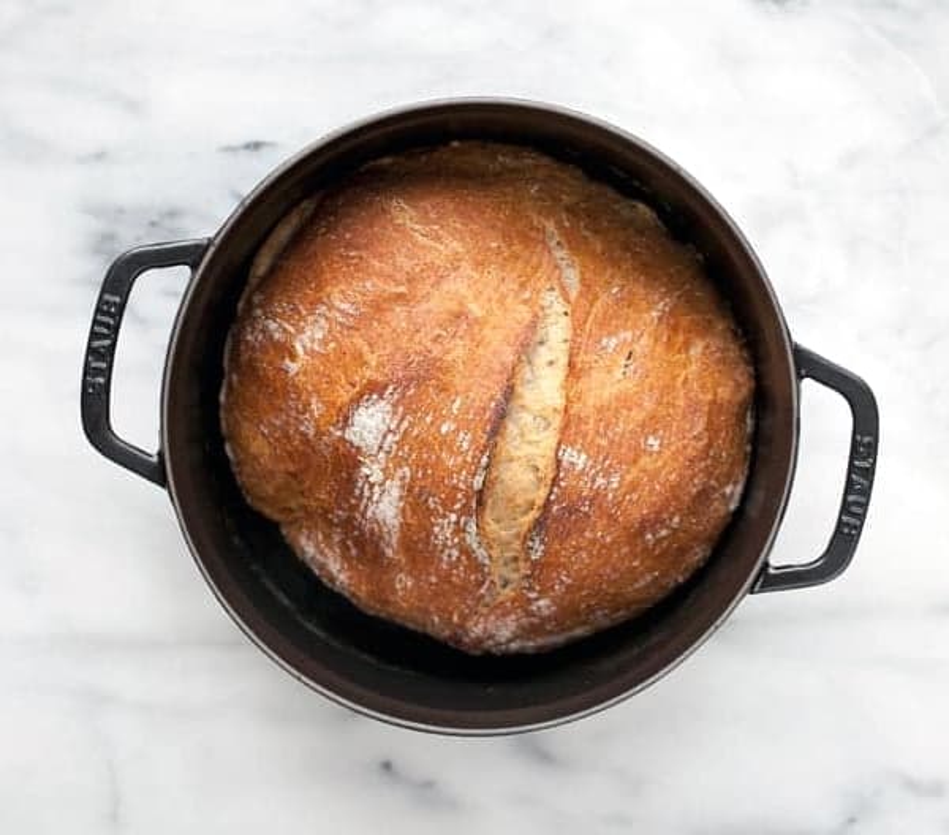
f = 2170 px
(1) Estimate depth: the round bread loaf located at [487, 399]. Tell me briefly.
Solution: Estimated at 83.2 centimetres.
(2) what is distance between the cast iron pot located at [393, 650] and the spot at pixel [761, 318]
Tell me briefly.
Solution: Close to 20.8 centimetres.
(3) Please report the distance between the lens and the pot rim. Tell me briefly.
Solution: About 86.8 centimetres from the camera.
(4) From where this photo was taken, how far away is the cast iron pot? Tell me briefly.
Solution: Close to 90.7 centimetres.
